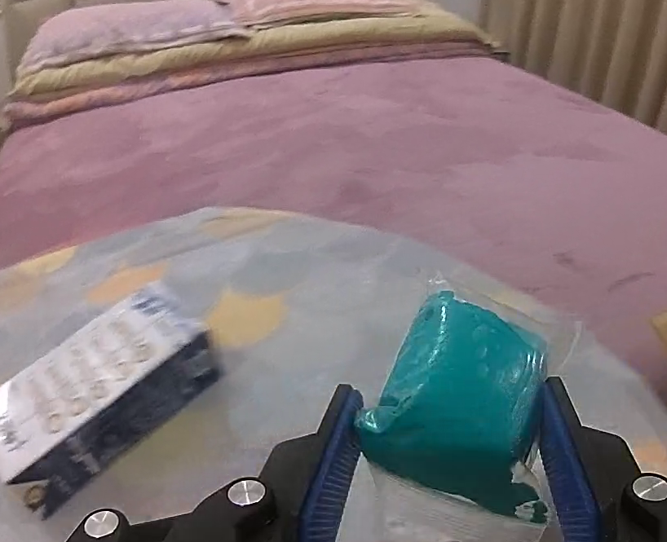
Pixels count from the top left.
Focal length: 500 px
Q: How far does the camera sit from the purple bed at (330, 138)?
A: It's roughly 103.0 centimeters from the lens.
Q: Camera-to-spot at (180, 320) range?
A: Somewhere near 24.9 centimeters.
Q: The spot at (297, 529) is how far from the teal tissue packet at (465, 393)?
A: I get 4.7 centimeters.
